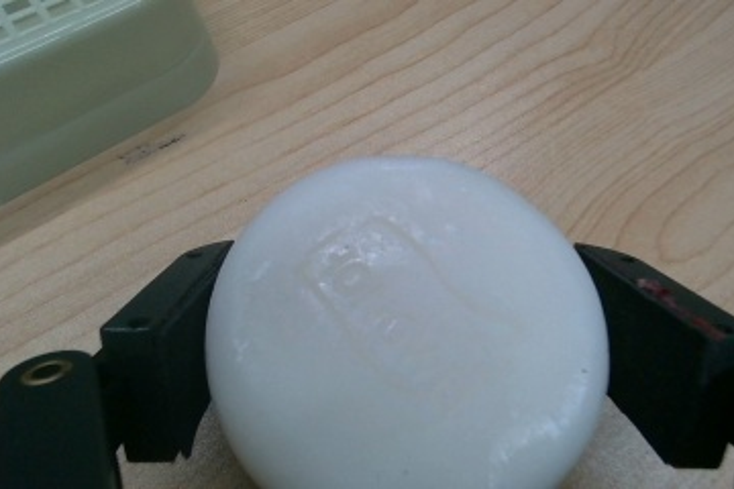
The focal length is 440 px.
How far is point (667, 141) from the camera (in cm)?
12.7
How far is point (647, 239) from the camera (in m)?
0.113
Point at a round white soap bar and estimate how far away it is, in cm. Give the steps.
Location: (408, 345)
Edges: (208, 323), (602, 323)
Size in the image = 602 - 208 = 394 px
Actual size ≈ 6.1 cm
Depth = focal length × actual size / size in the image = 440 × 6.1 / 394 = 6.8 cm
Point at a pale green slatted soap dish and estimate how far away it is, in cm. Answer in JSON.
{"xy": [58, 74], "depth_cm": 10.5}
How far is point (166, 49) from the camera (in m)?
0.119
